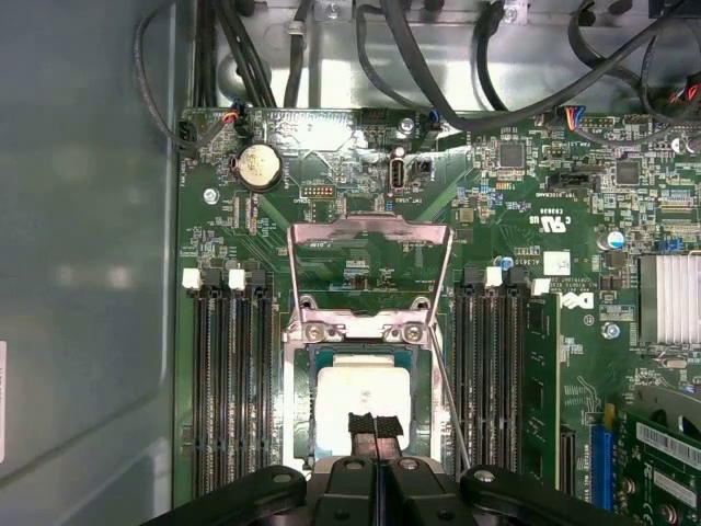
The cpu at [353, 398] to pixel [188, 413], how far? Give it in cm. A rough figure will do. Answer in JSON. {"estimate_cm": 8}
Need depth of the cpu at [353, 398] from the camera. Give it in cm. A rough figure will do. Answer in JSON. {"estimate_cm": 20}
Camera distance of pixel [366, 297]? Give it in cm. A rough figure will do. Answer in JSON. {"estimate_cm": 21}
